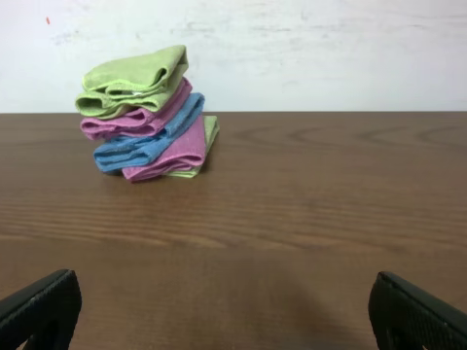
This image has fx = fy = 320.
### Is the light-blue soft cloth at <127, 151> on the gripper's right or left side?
left

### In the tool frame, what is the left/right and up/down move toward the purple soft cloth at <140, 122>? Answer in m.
left 0.099, then down 0.040

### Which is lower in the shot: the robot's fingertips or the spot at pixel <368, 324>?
The spot at pixel <368, 324>

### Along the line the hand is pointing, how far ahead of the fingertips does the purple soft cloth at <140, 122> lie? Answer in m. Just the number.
0.305

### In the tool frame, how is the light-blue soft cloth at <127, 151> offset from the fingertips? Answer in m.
left 0.120, then down 0.078, then forward 0.308

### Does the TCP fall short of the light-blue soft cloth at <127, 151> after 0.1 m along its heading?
Yes

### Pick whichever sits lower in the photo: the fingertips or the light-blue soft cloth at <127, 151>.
The fingertips

